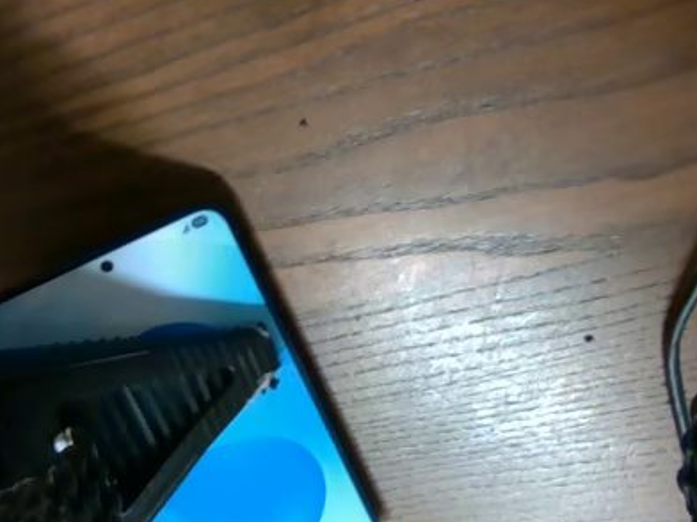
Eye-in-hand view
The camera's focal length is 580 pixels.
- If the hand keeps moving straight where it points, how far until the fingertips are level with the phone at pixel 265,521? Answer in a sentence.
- The fingertips would come level with the phone at pixel 265,521 after a forward move of 0.072 m.
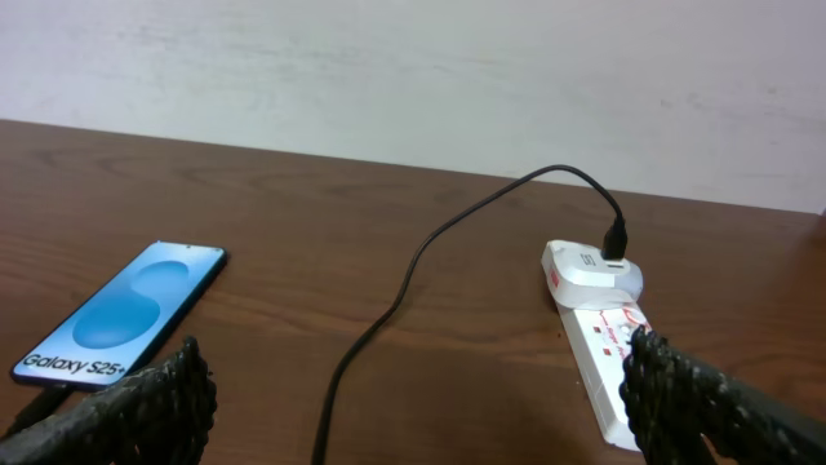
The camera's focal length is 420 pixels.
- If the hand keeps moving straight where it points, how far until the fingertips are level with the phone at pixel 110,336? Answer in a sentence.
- The fingertips would come level with the phone at pixel 110,336 after a forward move of 0.159 m.
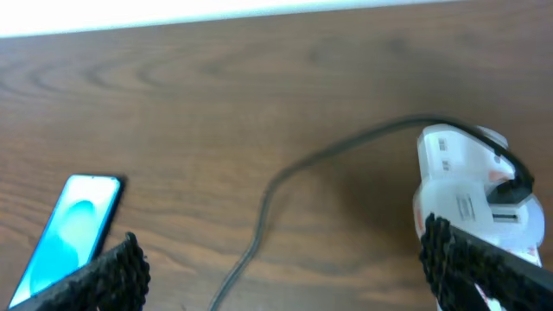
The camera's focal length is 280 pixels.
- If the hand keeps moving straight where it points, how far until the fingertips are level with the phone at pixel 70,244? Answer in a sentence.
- The fingertips would come level with the phone at pixel 70,244 after a forward move of 0.144 m.
